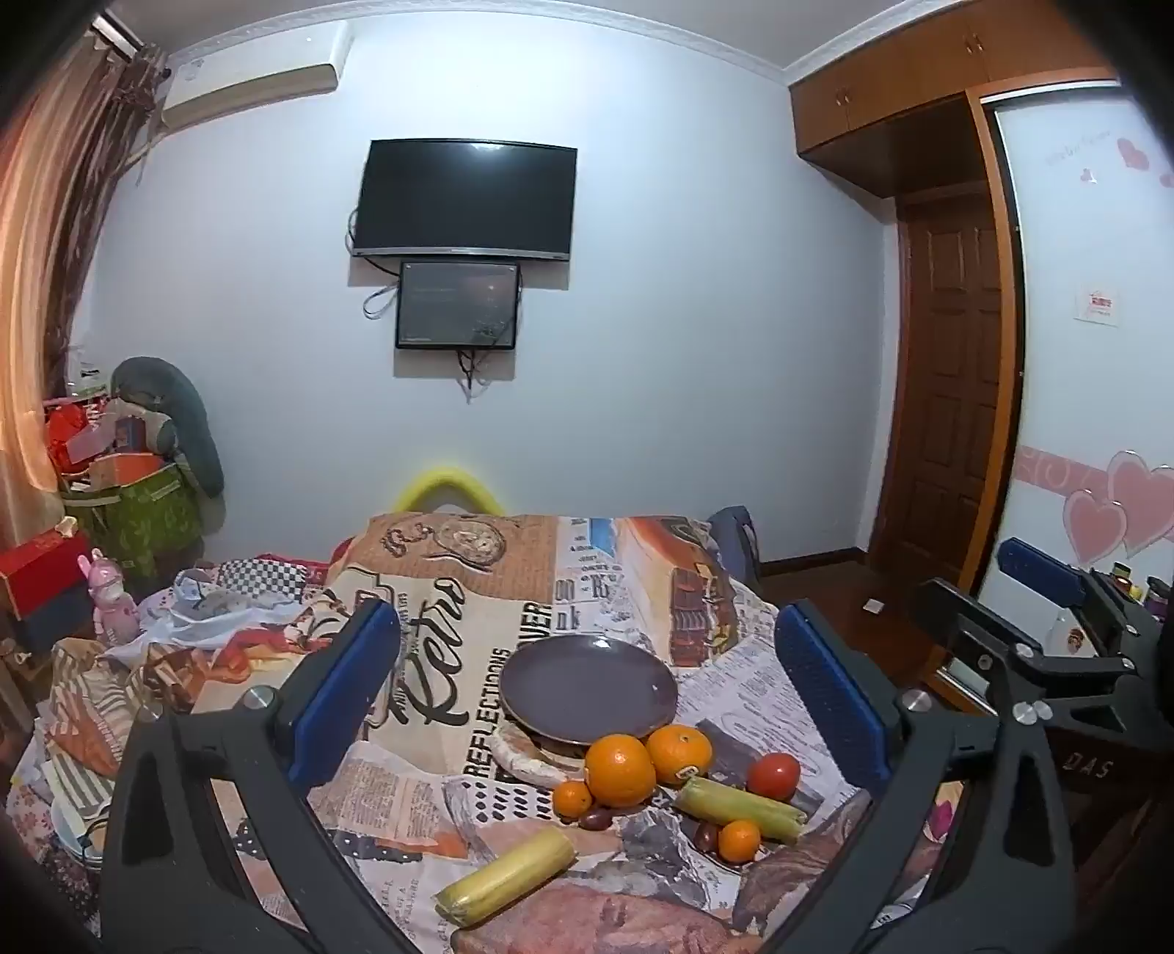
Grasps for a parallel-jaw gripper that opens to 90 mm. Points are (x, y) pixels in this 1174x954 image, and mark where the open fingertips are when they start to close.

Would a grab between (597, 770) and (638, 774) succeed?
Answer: No

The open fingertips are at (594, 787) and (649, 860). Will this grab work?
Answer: No

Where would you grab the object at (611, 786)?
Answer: [[583, 752], [632, 810]]

